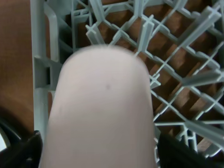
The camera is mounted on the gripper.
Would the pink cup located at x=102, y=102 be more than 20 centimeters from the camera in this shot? No.
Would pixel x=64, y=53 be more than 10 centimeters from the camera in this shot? Yes.
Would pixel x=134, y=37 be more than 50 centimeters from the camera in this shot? No.
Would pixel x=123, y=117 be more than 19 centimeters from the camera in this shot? No.
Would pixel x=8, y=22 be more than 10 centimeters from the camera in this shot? Yes.
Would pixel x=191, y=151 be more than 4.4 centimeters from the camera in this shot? Yes.
